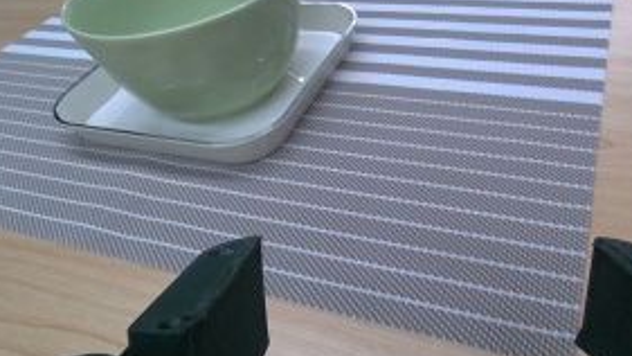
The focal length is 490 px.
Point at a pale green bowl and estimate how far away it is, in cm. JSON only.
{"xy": [185, 30], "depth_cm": 21.4}
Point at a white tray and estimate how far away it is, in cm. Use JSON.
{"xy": [97, 109], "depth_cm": 30.3}
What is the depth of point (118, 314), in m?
0.203
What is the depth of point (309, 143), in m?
0.260
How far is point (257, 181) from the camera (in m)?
0.246
